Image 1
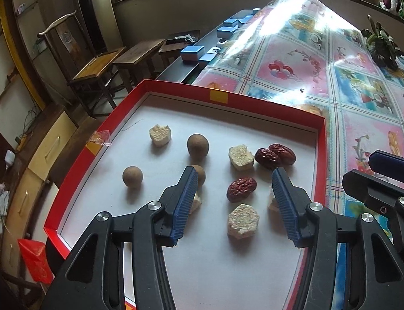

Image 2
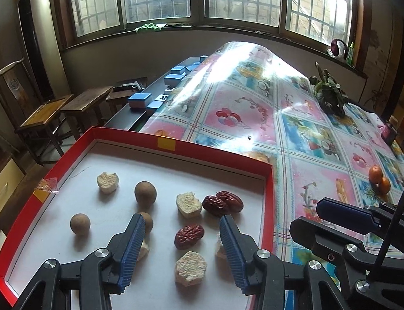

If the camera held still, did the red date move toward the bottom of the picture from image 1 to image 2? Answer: Yes
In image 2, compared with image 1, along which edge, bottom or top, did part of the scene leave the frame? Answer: Bottom
